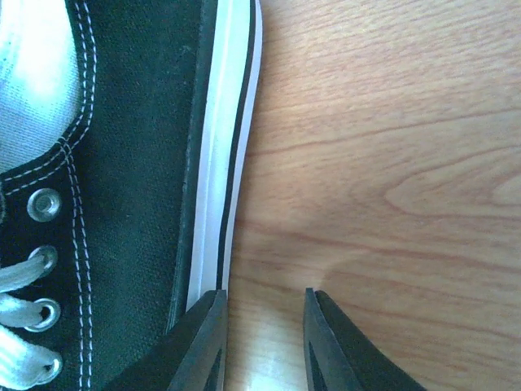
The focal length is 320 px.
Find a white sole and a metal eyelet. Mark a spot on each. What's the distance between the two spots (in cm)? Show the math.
White sole: at (232, 22), depth: about 10.1 cm
Metal eyelet: at (44, 204), depth: about 12.0 cm
Gap in the image plane: about 9.4 cm
Depth gap = 12.0 - 10.1 = 1.9 cm
Straight-line distance = sqrt(gap in the image plane^2 + depth gap^2) = sqrt(9.4^2 + 1.9^2) = 9.6 cm
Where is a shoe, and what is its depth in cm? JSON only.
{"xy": [127, 95], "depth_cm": 12.2}
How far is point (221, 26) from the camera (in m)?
0.10
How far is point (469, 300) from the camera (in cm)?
8.2
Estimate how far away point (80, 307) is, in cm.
11.9
